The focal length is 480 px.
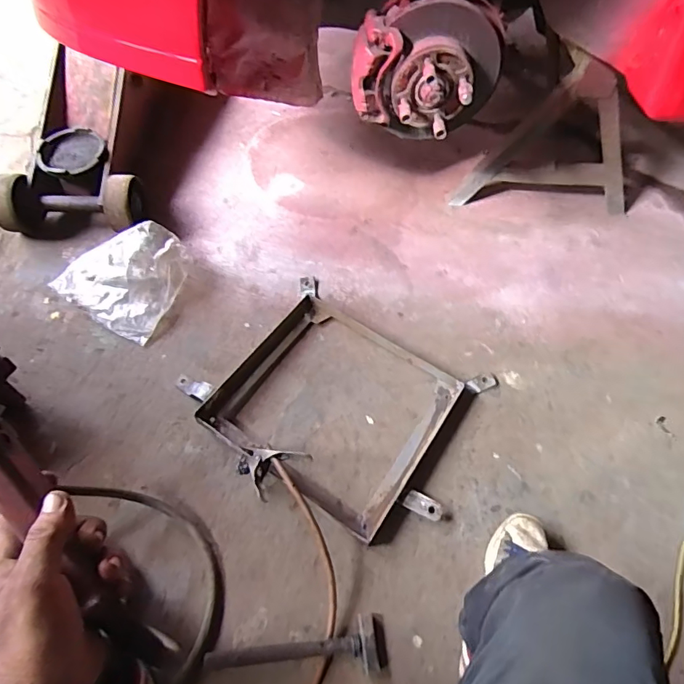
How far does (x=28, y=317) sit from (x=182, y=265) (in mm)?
395

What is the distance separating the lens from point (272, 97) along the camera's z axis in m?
0.934

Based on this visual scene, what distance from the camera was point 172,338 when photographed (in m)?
1.069

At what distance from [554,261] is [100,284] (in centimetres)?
109.3

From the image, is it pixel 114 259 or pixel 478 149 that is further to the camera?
pixel 478 149

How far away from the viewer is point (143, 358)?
3.386 feet

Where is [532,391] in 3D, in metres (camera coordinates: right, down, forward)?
(0.399, 0.106, 1.014)

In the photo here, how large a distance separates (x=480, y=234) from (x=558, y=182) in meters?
0.247

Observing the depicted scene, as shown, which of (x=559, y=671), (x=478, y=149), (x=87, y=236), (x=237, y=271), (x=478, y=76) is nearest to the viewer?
(x=559, y=671)

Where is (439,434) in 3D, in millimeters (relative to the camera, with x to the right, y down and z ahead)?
(192, 185, 951)

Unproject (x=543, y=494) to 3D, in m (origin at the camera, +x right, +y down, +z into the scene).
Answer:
(0.382, 0.289, 0.910)

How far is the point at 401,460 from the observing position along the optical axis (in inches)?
36.17

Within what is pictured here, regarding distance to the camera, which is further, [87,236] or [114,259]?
[87,236]

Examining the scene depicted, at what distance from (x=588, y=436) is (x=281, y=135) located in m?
1.175

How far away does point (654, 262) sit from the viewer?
4.039 ft

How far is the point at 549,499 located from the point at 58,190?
4.556 feet

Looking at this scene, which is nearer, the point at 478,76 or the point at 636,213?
the point at 478,76

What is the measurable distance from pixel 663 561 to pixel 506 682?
2.132 feet

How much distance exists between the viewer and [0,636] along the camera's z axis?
0.280m

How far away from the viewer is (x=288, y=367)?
102.4 centimetres

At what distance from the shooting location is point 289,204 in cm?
130.5

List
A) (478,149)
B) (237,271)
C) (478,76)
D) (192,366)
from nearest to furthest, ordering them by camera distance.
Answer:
1. (478,76)
2. (192,366)
3. (237,271)
4. (478,149)

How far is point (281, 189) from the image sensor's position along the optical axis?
1351mm
